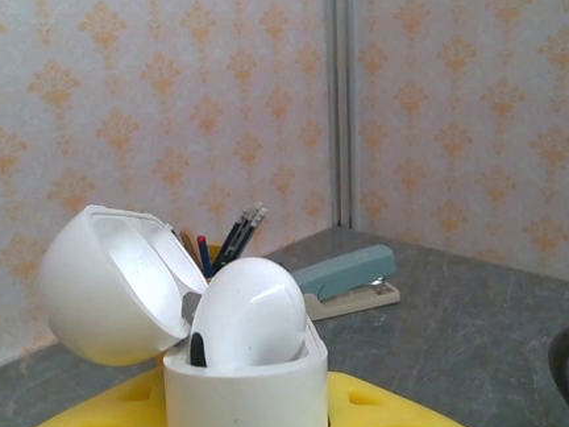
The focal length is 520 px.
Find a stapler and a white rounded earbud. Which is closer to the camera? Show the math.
Stapler: pixel (341, 285), depth ≈ 60.1 cm
White rounded earbud: pixel (248, 324), depth ≈ 6.4 cm
Comparison: 6.4 < 60.1
Closer to the camera: white rounded earbud
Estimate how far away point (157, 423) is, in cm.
6.9
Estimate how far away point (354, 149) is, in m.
0.91
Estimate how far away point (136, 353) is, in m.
0.07
